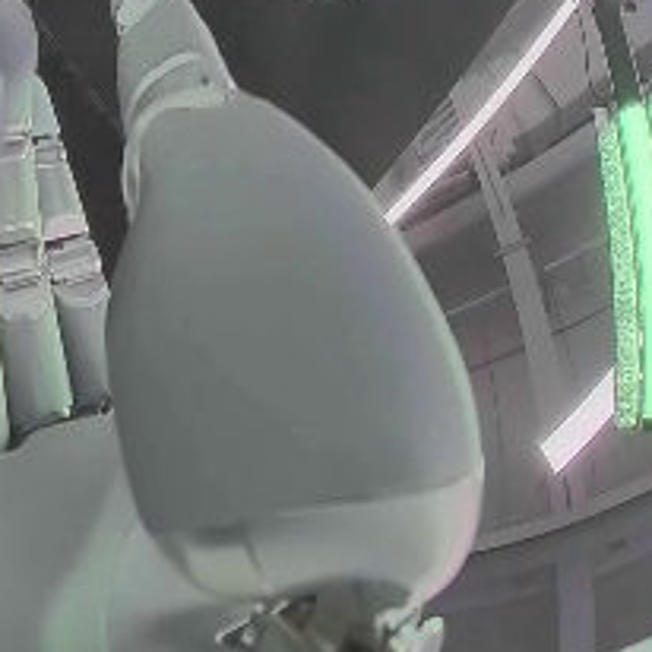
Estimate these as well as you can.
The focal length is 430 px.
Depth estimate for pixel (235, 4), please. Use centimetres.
Pixel (235, 4) sits about 91.0 cm away.
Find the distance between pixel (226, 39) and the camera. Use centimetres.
It's about 94.9 cm away.
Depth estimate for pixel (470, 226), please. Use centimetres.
That's 318.2 cm.
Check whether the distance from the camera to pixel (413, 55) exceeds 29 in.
Yes.
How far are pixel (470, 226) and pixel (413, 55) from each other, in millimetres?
Straight line: 2084 mm.
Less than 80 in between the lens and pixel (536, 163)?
No.
